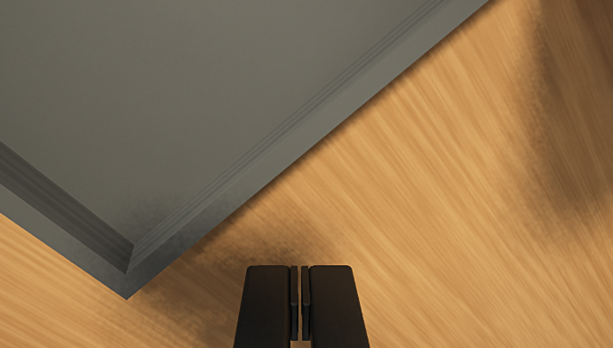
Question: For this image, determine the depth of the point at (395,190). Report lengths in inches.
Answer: roughly 5.1 in

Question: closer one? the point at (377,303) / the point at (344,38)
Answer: the point at (344,38)

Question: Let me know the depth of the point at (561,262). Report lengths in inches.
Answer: roughly 6.4 in

